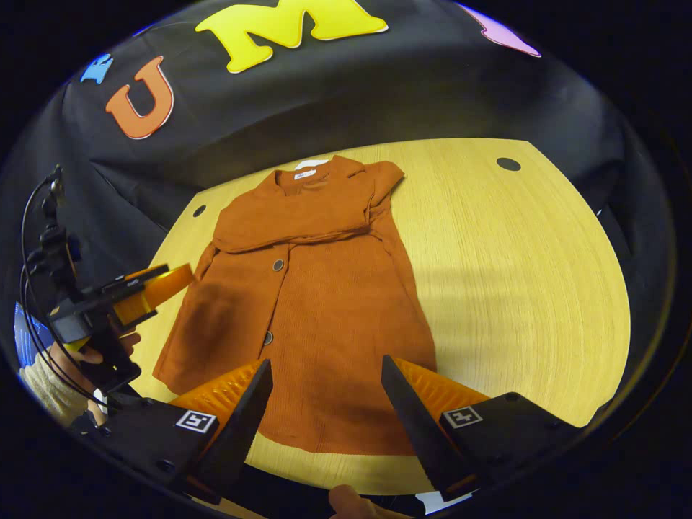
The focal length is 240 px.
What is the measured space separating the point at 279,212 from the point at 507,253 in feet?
1.260

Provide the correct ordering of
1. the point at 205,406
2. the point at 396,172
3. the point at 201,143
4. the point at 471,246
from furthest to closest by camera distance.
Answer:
the point at 201,143 > the point at 396,172 > the point at 471,246 > the point at 205,406

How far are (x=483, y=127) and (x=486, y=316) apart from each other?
526mm

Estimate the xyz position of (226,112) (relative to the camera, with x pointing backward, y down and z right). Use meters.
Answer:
(-0.400, -0.415, -0.279)

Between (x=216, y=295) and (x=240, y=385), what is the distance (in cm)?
30.6

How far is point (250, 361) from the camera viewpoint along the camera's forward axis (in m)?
0.257

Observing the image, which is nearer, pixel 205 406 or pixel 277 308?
pixel 205 406

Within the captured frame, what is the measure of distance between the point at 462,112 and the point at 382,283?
1.649 feet

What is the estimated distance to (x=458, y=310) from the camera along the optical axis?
0.790 ft

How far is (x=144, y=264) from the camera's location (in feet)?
2.489

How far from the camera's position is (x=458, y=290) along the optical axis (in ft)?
0.840

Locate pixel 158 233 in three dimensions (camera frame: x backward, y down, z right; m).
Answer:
(-0.770, -0.137, -0.821)

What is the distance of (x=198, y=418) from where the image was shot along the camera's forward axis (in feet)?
0.179

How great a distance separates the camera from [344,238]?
35.2cm

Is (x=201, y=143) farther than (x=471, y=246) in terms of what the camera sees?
Yes

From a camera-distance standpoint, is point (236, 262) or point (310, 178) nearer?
point (236, 262)

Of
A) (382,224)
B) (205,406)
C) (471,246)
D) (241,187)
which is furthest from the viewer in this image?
(241,187)

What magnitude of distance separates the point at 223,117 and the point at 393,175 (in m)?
0.450

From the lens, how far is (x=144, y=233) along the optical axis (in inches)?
28.32

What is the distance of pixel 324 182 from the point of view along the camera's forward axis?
0.468 meters

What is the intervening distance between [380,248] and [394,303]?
0.316ft

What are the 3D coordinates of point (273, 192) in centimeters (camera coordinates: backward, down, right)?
(-50.3, -18.1, -16.7)

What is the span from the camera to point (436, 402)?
82 millimetres
